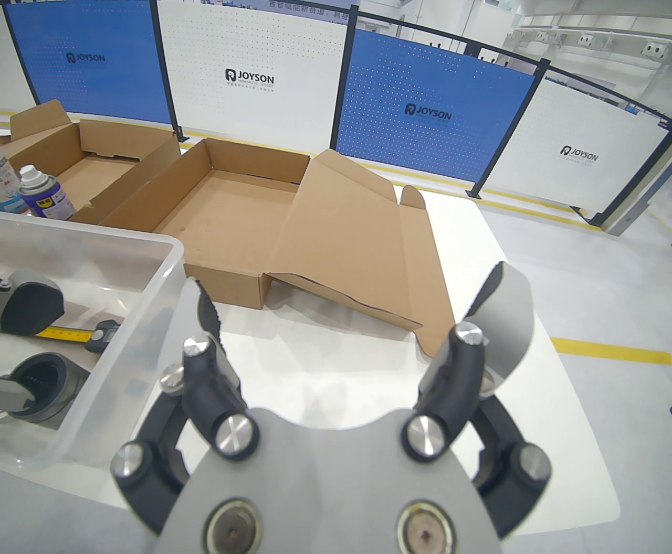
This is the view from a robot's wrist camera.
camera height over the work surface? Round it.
28 centimetres

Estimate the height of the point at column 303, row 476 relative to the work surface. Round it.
21 centimetres

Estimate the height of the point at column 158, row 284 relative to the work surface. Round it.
9 centimetres

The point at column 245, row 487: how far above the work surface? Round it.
21 centimetres

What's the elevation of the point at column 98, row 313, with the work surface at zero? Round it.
0 centimetres

